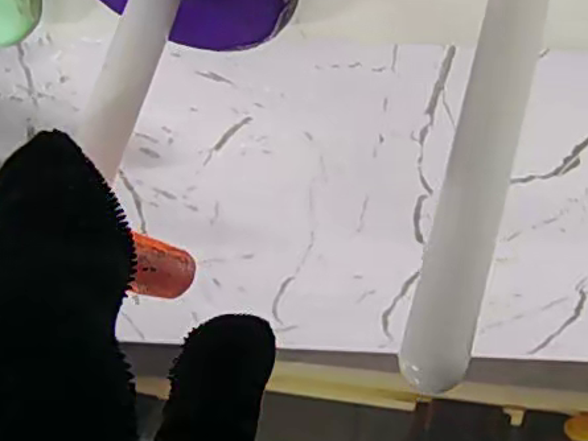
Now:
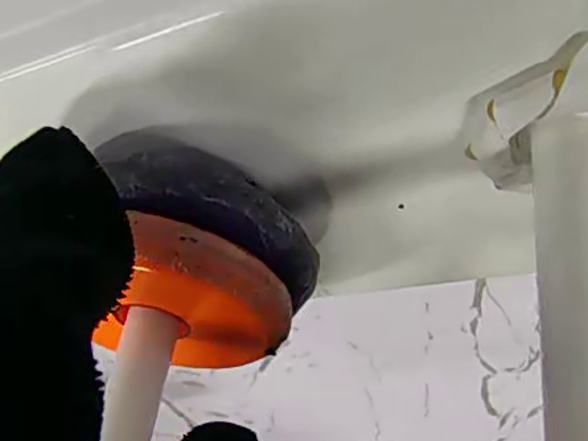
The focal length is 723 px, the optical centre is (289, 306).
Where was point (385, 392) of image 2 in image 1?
[327, 197]
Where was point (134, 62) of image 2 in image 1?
out of view
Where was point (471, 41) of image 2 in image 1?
out of view
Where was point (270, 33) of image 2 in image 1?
out of view
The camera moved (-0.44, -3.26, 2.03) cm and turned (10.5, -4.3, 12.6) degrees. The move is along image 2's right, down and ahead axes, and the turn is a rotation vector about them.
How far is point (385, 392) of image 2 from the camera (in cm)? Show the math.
In image 1: (327, 197)
Lens distortion: small
Corrected for the turn = (327, 197) rotated by (-10.5, 4.3, -12.6) degrees = (371, 318)
Parallax in y = 318 − 392 = -74 px
Pixels from centre = 318 − 306 = 12 px
Depth = (focal length × move down − pixels from centre × move ahead) ÷ parallax = (723 × (-3.26) − 12 × 2.03) ÷ (-74) = (-2356.98 − 24.36) ÷ (-74) = -2381.34 ÷ (-74) = 32.2 cm
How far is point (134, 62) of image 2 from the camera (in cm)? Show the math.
In image 1: out of view, so can't triangulate
Depth ≈ 10.9 cm
